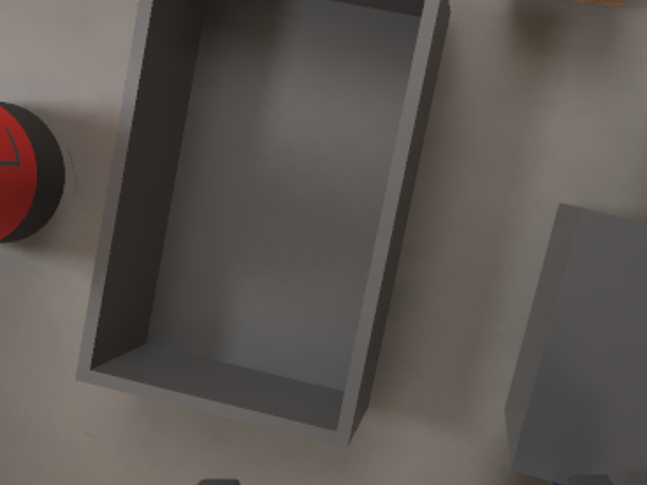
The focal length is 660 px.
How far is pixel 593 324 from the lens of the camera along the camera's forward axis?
162mm

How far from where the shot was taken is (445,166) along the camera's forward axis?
214mm

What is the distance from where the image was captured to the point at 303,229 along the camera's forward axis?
22.4 centimetres

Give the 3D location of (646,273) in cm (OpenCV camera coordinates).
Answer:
(8.1, 0.8, 15.8)

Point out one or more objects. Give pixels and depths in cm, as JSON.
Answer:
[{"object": "tray", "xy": [262, 181], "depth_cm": 22.6}]

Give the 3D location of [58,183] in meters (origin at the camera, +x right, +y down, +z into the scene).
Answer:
(-0.090, -0.021, 0.243)

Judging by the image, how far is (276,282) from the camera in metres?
0.228

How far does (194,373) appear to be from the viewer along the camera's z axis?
0.719 ft

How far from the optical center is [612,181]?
0.663 feet

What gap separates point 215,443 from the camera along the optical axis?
24.1cm

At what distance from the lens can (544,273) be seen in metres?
0.201

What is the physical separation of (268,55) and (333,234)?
6.3 centimetres
